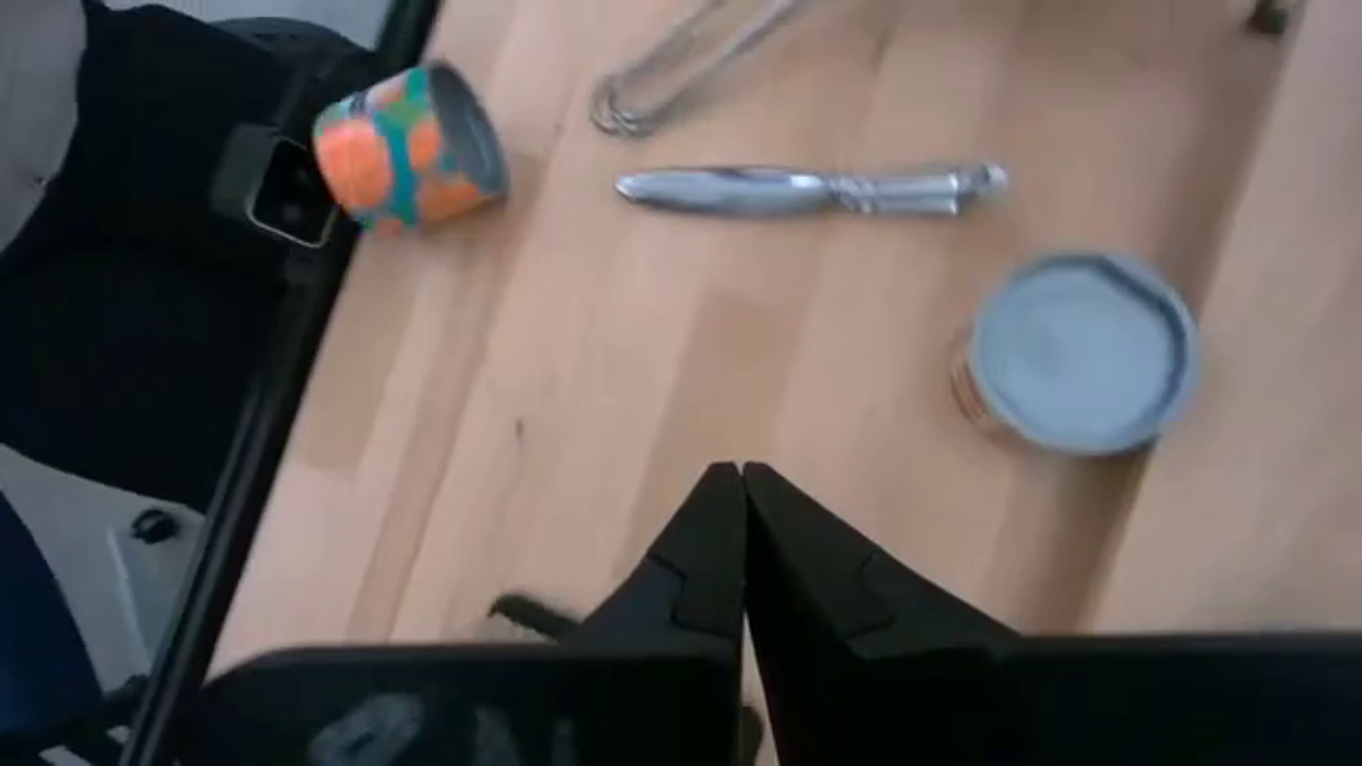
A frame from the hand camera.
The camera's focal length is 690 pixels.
Find the true width of the lid.
Answer:
6.3 centimeters.
Checking: how far is the lid from my camera right now?
Answer:
22.3 centimeters.
